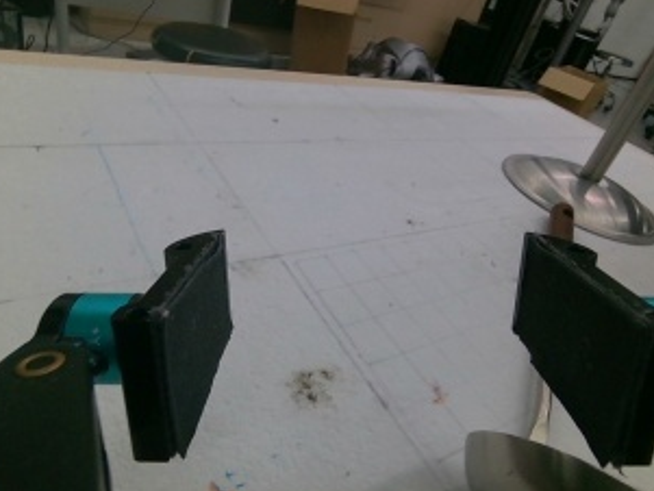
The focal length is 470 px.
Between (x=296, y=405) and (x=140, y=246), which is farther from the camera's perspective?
(x=140, y=246)

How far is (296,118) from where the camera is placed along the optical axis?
1.349ft

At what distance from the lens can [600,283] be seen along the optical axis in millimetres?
79

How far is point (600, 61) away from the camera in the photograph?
3532 millimetres

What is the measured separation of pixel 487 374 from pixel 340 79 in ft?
1.34

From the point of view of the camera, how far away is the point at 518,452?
153 millimetres

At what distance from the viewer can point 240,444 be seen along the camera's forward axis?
0.536 ft

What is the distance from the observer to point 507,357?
233mm

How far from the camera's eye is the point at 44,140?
284 millimetres

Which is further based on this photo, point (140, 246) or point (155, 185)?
point (155, 185)

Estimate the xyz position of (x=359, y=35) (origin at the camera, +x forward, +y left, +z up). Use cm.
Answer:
(286.2, -19.9, 128.1)

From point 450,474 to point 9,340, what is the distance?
170 mm

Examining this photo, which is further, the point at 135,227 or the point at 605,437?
the point at 135,227

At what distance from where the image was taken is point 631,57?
11.691 ft

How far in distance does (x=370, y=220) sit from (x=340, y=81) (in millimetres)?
283

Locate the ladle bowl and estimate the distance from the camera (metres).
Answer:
(539, 470), 0.145 metres

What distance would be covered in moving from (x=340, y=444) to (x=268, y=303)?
74 mm

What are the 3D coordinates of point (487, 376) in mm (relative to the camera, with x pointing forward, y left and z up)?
(219, -75, -61)
